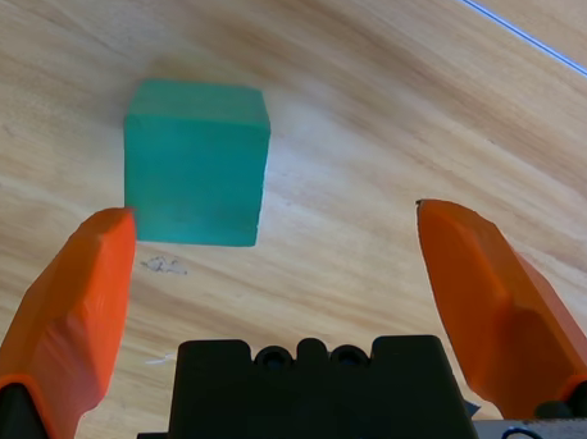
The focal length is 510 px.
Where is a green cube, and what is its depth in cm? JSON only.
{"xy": [195, 161], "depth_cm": 14.6}
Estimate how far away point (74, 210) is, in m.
0.193
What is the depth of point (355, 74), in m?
0.174
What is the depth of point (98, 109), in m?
0.175
